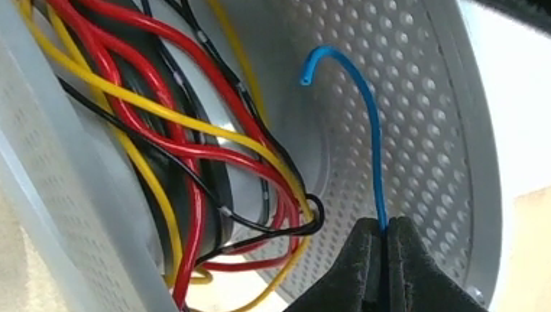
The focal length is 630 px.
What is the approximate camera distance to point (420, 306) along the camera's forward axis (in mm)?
87

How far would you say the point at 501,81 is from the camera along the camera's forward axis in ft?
1.271

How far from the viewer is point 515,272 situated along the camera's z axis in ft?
1.378

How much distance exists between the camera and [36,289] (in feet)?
0.887

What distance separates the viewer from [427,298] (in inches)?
3.57

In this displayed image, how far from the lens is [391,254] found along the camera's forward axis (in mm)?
114
